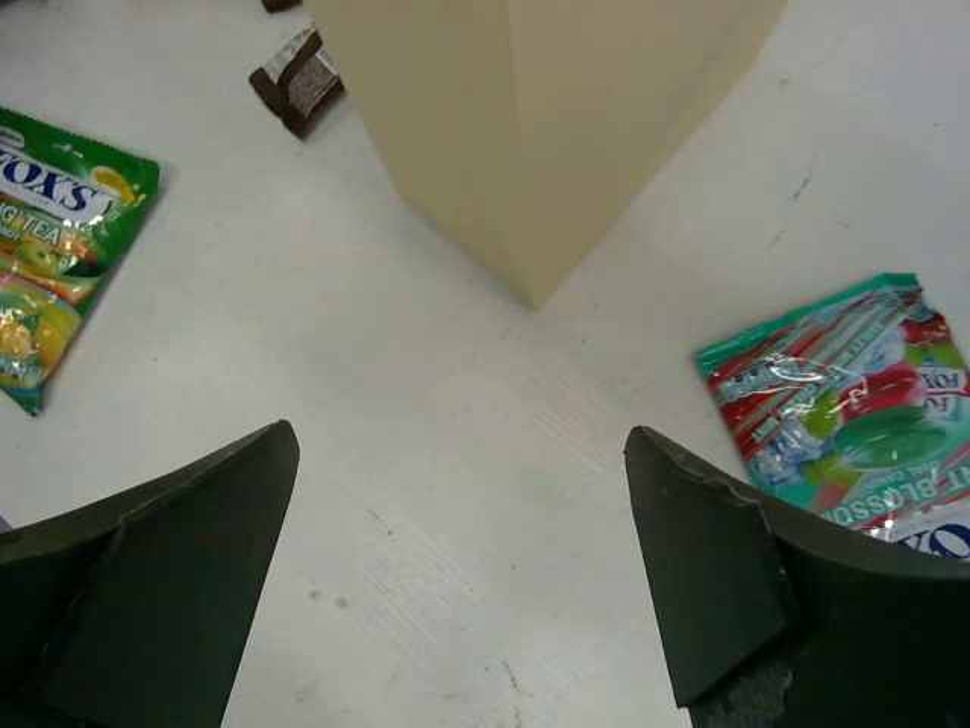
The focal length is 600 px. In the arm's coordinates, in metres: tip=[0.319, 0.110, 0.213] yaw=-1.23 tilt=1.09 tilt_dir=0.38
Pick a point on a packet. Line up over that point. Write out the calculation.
Packet: pixel (76, 196)
Where the gripper would land: (500, 469)
Error right in the picture ≈ -0.261 m
Error up in the picture ≈ 0.162 m
Picture right, in the arm's axes = (cos(yaw), sin(yaw)) = (cos(-1.23), sin(-1.23)) = (0.334, -0.942)
Picture up, in the arm's axes = (-sin(yaw), cos(yaw)) = (0.942, 0.334)
Move = error right * picture right + error up * picture up = -0.261 * (0.334, -0.942) + 0.162 * (0.942, 0.334) = (0.065, 0.300) m
Target = tip + move = (0.319, 0.110) + (0.065, 0.300) = (0.384, 0.410) m
Distance to move = sqrt(0.065^2 + 0.300^2) = 0.307 m
Already lined up (within 0.02 m)? 0.307 >= 0.02, so no
